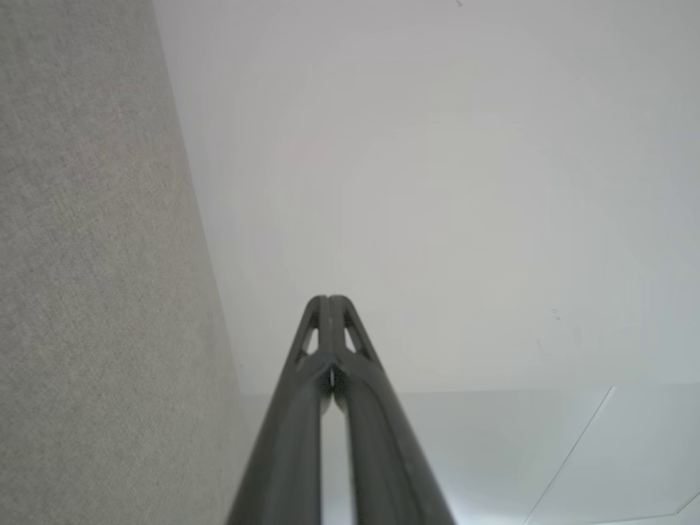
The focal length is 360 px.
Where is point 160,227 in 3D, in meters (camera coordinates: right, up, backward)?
(-0.156, 0.029, -0.288)

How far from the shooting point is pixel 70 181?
18.7 centimetres

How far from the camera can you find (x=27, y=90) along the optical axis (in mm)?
159

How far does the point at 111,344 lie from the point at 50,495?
0.083 m

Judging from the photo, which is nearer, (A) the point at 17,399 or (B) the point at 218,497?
(A) the point at 17,399

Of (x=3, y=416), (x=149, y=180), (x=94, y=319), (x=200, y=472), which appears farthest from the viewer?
(x=200, y=472)

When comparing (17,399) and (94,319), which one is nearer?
(17,399)

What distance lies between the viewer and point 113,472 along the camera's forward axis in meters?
0.223

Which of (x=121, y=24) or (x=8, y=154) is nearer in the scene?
(x=8, y=154)

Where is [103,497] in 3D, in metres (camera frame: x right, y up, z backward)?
(-0.152, -0.145, -0.213)

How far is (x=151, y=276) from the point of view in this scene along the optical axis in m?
0.271

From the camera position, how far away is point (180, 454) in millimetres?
319

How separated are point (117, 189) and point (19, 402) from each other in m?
0.136

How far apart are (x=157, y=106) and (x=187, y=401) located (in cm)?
26.8

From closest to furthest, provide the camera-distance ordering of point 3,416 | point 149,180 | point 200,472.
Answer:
point 3,416 → point 149,180 → point 200,472

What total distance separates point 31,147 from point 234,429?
0.453m

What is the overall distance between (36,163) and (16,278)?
2.26 inches

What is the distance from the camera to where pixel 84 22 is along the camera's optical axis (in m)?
0.199

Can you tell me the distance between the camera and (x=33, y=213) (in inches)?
6.40

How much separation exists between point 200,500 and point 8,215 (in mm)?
348

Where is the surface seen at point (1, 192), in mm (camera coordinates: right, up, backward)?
(-154, 31, -146)

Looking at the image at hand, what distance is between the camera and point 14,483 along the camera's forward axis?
15.3 cm

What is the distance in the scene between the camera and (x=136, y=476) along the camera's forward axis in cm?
24.8
